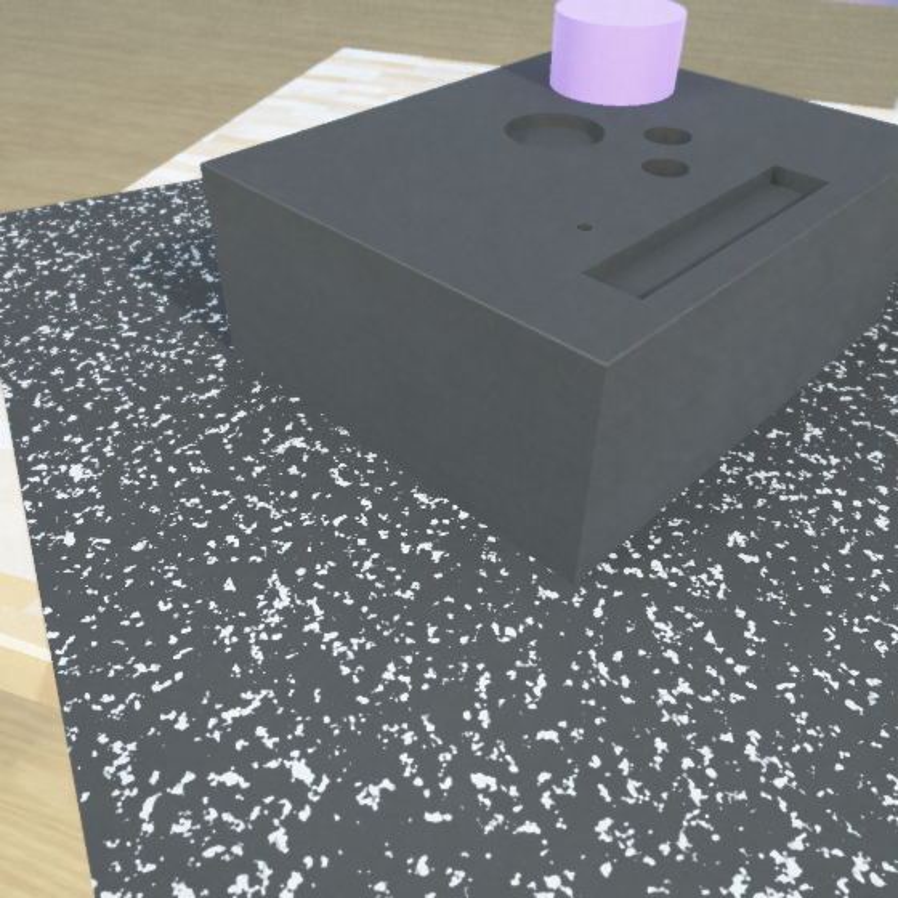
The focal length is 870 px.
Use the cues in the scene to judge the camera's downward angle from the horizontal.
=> 40 deg
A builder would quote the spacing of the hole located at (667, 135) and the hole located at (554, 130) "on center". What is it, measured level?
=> 0.038 m
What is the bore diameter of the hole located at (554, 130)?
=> 0.035 m
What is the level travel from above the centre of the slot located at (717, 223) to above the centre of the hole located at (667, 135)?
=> 0.067 m
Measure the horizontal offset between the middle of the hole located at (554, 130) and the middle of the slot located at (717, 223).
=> 0.081 m
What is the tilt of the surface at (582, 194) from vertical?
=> 90 deg
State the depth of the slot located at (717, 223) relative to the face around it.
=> 0.006 m
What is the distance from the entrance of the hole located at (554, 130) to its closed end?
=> 0.005 m
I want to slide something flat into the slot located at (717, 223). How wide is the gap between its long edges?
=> 0.019 m
